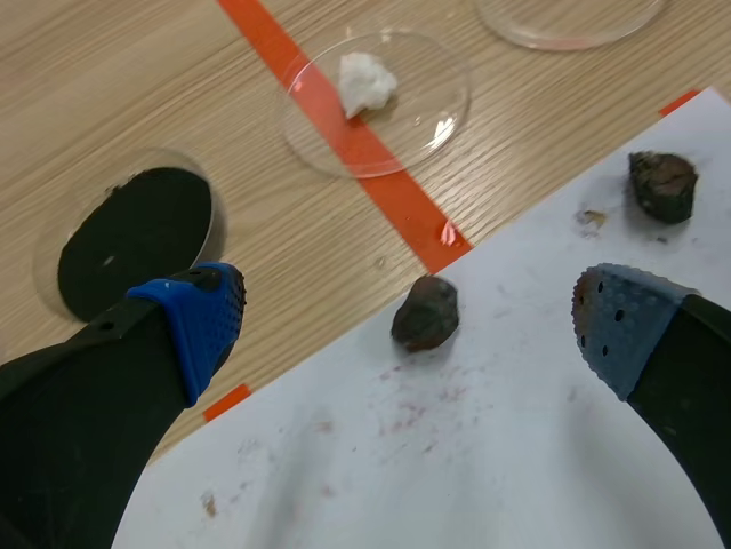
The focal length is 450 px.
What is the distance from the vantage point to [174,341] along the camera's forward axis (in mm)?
89

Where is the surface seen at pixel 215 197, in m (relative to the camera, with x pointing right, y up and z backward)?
(-0.071, 0.039, -0.206)

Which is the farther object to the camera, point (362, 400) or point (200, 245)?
point (200, 245)

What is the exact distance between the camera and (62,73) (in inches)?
10.80

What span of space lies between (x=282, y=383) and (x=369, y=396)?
0.034 m

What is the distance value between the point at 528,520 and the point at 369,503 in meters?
0.050

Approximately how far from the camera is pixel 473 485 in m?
0.144

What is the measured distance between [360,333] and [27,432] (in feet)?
0.393

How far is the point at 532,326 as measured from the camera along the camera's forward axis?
15.9 centimetres

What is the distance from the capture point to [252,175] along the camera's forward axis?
213 millimetres

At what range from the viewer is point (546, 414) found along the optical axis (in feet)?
0.485

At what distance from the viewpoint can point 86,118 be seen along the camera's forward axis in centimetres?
25.3

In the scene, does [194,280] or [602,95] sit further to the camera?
[602,95]

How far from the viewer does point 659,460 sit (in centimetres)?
13.6

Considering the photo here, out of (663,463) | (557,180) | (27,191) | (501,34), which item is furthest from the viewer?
(27,191)

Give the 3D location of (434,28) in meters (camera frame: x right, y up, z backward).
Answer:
(0.033, 0.129, -0.226)

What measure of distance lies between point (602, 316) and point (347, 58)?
0.169 meters

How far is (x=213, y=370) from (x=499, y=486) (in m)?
0.098

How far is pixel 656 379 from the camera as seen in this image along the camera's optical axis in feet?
0.285

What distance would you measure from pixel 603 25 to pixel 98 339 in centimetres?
23.9

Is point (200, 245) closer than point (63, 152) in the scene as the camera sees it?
Yes

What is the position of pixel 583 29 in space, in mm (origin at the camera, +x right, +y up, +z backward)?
(99, 118, -207)

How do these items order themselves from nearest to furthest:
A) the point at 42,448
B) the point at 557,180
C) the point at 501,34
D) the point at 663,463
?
the point at 42,448 → the point at 663,463 → the point at 557,180 → the point at 501,34
